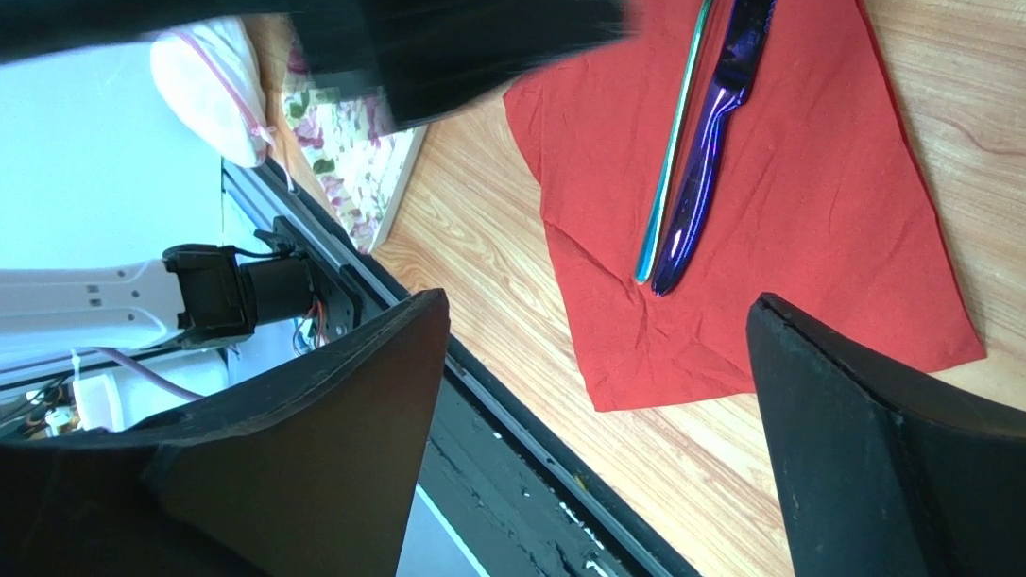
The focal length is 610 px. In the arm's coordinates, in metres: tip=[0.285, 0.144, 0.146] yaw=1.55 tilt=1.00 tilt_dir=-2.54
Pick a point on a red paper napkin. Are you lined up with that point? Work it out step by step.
Red paper napkin: at (819, 235)
Where the gripper would land, going straight down: (820, 244)
Gap right in the picture ≈ 0.000 m
Gap up in the picture ≈ 0.003 m
Picture right, in the arm's axes = (cos(yaw), sin(yaw)) = (cos(1.55), sin(1.55)) = (0.021, 1.000)
Picture up, in the arm's axes = (-sin(yaw), cos(yaw)) = (-1.000, 0.021)
Move = gap right · picture right + gap up · picture up = 0.000 · (0.021, 1.000) + 0.003 · (-1.000, 0.021) = (-0.003, 0.000) m
Goal = tip + move = (0.285, 0.144) + (-0.003, 0.000) = (0.282, 0.144) m
Length of the move = √((-0.003)² + 0.000²) = 0.003 m
Lined up (within 0.02 m)? 0.003 < 0.02, so yes
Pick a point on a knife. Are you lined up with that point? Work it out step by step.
Knife: at (731, 79)
Where the gripper would land, going straight down: (820, 244)
Gap right in the picture ≈ -0.039 m
Gap up in the picture ≈ 0.068 m
Picture right, in the arm's axes = (cos(yaw), sin(yaw)) = (cos(1.55), sin(1.55)) = (0.021, 1.000)
Picture up, in the arm's axes = (-sin(yaw), cos(yaw)) = (-1.000, 0.021)
Move = gap right · picture right + gap up · picture up = -0.039 · (0.021, 1.000) + 0.068 · (-1.000, 0.021) = (-0.069, -0.038) m
Goal = tip + move = (0.285, 0.144) + (-0.069, -0.038) = (0.216, 0.106) m
Length of the move = √((-0.069)² + (-0.038)²) = 0.079 m
Lined up (within 0.02 m)? 0.079 ≥ 0.02, so no
